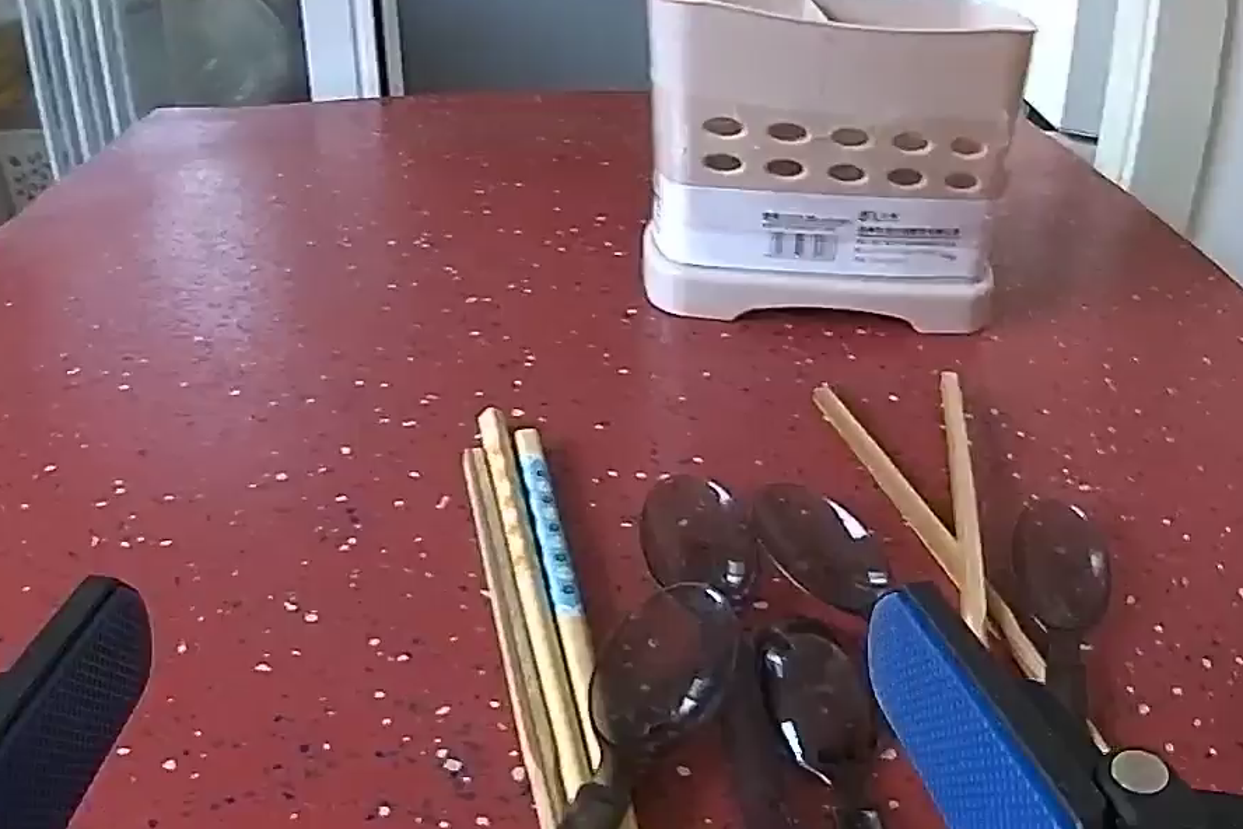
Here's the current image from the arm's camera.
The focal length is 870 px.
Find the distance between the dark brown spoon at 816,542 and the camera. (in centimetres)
About 22.5 centimetres.
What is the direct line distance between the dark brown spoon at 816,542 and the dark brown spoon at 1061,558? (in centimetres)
About 7.5 centimetres.
